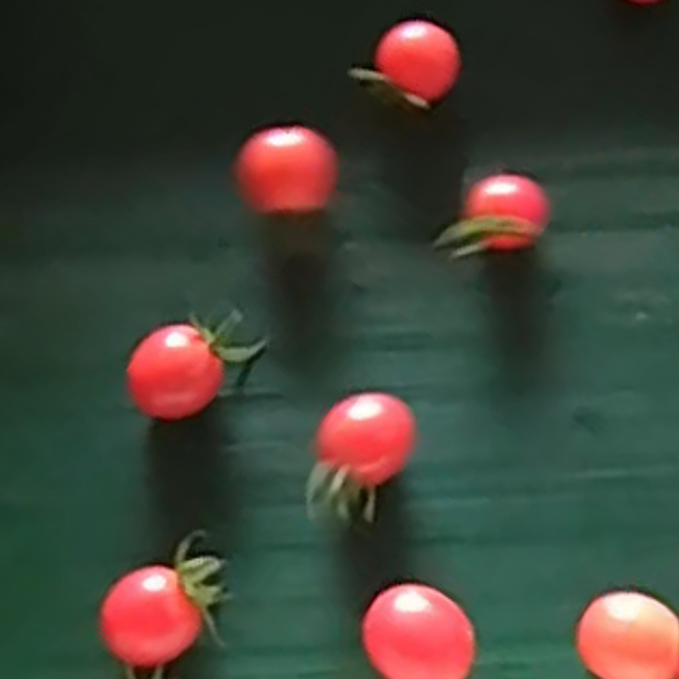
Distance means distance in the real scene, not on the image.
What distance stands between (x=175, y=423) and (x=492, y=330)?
0.096 meters

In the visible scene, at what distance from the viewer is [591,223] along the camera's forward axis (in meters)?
0.388

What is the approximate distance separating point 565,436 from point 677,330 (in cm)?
4.5

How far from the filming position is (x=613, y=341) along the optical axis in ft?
1.242

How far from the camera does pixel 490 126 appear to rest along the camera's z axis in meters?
0.393

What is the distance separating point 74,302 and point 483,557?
5.61 inches

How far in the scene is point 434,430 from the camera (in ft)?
1.233

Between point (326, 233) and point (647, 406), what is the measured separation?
0.353 ft

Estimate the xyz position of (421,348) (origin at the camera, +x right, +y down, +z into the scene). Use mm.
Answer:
(24, 2, 384)

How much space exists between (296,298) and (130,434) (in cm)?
6.2

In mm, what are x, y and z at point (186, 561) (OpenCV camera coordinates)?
(-40, 58, 353)

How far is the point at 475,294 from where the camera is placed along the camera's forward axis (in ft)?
1.272

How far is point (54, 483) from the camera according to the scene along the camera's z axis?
0.376 metres

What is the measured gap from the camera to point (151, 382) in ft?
1.213

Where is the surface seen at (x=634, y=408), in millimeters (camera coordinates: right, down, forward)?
(85, 20, 372)

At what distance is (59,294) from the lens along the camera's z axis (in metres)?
0.396
